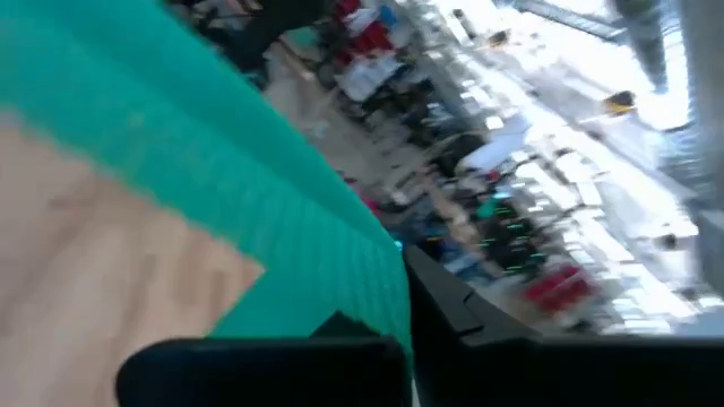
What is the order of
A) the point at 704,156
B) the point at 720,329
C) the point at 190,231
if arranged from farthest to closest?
the point at 720,329 > the point at 704,156 > the point at 190,231

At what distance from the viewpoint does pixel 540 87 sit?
4115 mm

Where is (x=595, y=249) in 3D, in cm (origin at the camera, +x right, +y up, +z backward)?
(264.0, -55.0, -408.9)

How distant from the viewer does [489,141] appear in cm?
406.8

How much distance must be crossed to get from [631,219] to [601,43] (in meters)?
1.90

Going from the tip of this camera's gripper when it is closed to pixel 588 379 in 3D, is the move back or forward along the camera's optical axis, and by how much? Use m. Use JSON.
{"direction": "back", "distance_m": 0.075}

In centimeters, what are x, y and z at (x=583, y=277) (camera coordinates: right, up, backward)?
(254.2, -88.4, -415.9)

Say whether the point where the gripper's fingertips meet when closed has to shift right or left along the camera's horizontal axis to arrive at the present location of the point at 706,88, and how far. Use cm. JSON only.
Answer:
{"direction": "right", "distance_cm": 254.9}

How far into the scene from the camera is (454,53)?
14.469ft

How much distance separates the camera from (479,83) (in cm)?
438.5

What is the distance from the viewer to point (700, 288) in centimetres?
378.6

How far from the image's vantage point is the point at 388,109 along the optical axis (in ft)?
15.18

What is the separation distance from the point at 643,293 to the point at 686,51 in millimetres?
2676

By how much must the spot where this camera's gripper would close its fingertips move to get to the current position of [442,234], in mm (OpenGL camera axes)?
(733, -292, -3227)

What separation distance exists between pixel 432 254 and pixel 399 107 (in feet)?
6.78

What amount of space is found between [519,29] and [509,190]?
1843 millimetres

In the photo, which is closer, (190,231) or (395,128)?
(190,231)

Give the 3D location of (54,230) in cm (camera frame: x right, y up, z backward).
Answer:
(-36.0, -3.5, -42.5)

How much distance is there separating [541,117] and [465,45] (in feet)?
4.03

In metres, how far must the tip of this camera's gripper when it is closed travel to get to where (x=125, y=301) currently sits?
0.45

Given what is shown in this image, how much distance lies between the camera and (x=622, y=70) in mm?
3446

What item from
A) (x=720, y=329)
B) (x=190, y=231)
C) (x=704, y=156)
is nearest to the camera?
(x=190, y=231)

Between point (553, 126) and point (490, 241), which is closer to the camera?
point (490, 241)

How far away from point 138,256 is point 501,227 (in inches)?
145.83

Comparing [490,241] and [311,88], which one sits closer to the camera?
[490,241]

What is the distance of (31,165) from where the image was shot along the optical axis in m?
0.45

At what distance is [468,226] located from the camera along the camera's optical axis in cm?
352.7
